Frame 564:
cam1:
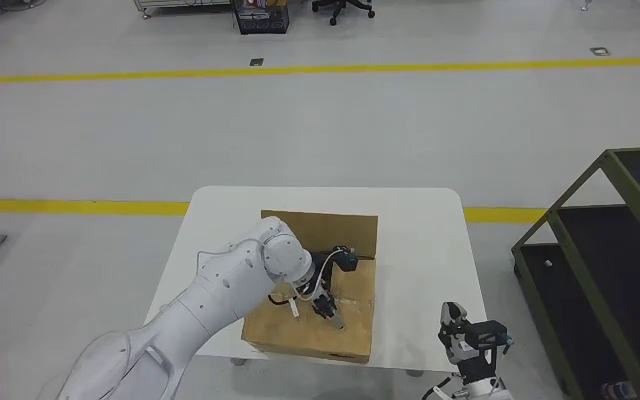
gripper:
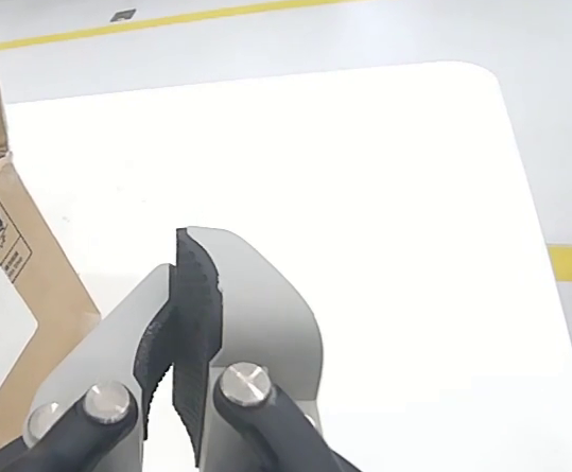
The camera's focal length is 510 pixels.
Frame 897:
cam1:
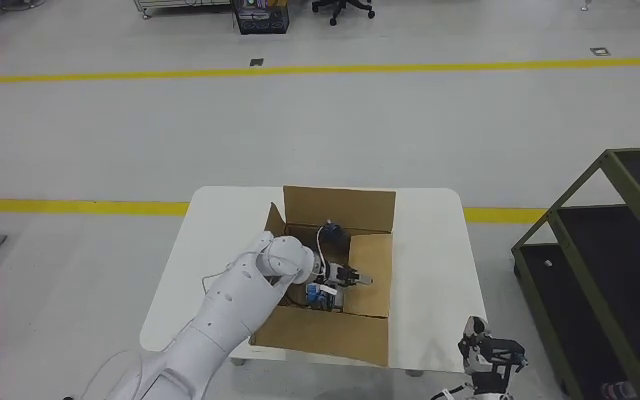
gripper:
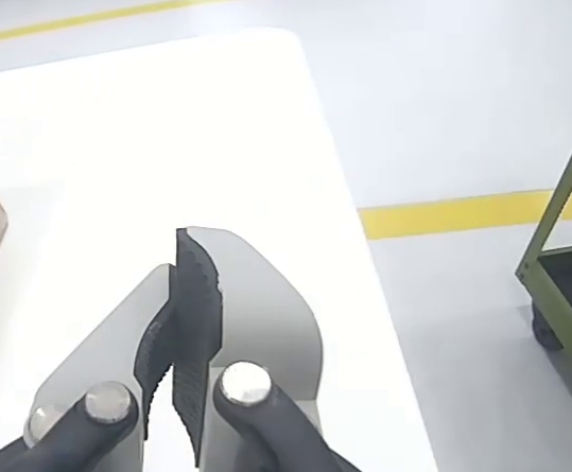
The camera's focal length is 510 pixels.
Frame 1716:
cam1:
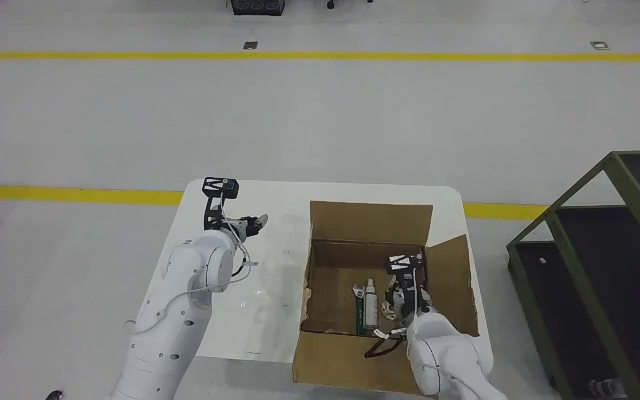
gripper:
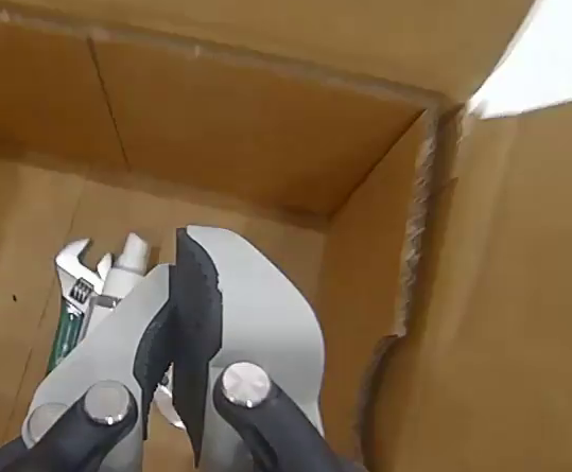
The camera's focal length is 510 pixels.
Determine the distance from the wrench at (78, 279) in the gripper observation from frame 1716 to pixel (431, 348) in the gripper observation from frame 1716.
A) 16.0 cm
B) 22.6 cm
B) 22.6 cm
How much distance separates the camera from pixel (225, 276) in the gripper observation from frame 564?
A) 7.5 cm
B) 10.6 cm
B) 10.6 cm
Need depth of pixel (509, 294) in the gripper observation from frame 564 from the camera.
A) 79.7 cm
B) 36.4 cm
B) 36.4 cm
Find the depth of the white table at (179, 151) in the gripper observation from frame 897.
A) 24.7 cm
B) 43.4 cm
B) 43.4 cm
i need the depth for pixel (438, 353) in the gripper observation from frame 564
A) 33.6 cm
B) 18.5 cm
A) 33.6 cm
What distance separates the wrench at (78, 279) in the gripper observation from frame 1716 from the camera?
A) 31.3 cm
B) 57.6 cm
A) 31.3 cm
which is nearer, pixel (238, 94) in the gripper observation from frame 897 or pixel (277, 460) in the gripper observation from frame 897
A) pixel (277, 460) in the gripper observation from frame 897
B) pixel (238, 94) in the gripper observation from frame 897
A) pixel (277, 460) in the gripper observation from frame 897
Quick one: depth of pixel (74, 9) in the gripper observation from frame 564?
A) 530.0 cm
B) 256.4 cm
B) 256.4 cm
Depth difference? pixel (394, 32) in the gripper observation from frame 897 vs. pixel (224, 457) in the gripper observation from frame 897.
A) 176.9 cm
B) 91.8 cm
A) 176.9 cm
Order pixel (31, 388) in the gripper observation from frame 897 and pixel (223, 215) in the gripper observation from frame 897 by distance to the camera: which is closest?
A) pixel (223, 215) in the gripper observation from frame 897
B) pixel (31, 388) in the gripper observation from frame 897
B) pixel (31, 388) in the gripper observation from frame 897
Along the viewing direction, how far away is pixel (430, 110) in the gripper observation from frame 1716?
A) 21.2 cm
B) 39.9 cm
A) 21.2 cm
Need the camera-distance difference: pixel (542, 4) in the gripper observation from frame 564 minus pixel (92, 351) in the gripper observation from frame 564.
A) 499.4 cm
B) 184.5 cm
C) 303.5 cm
B) 184.5 cm
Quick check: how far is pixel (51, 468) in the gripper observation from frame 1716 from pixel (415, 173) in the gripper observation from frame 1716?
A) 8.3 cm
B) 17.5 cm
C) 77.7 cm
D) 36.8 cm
B) 17.5 cm
